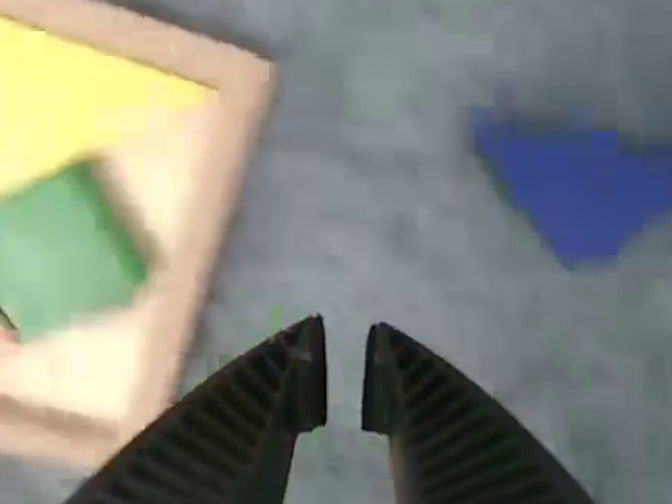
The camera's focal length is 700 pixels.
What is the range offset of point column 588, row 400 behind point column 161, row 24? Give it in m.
by 0.038 meters
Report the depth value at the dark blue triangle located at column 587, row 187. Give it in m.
0.180 meters, roughly.
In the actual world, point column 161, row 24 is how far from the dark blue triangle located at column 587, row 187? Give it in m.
I get 0.113 meters.
